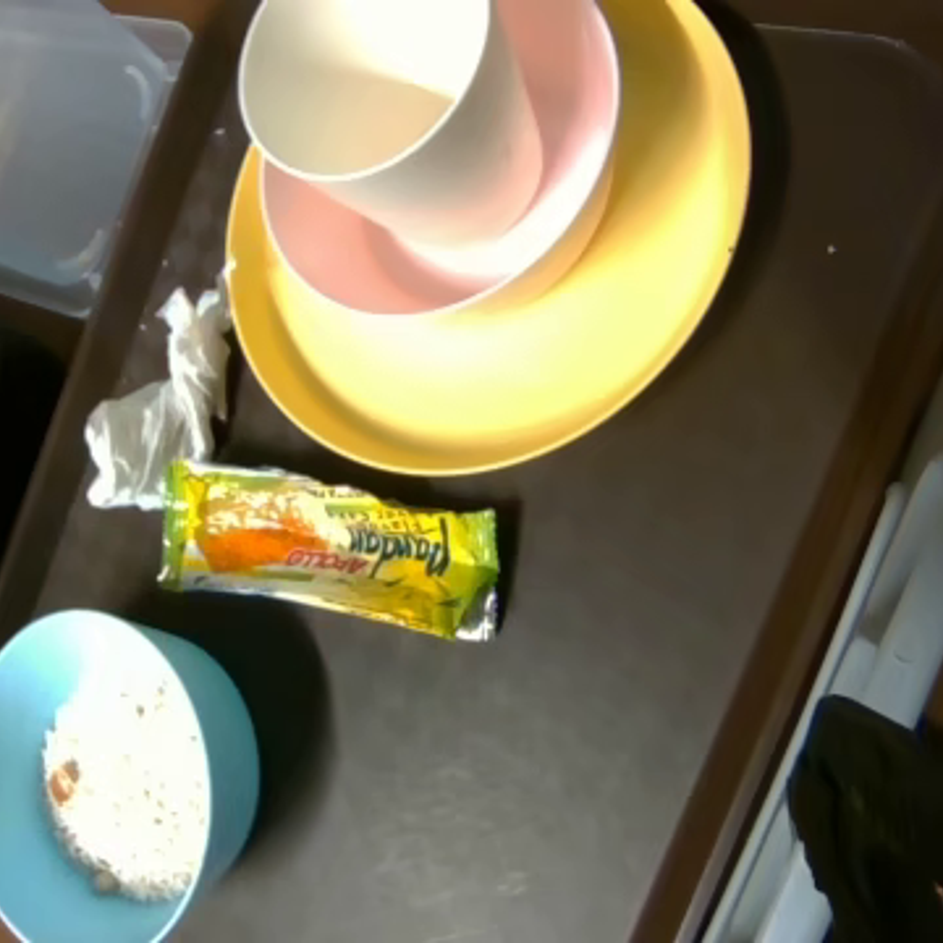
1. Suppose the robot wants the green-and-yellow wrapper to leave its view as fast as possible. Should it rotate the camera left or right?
right
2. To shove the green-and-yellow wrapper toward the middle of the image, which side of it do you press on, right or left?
left
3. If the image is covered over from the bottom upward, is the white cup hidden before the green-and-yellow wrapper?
no
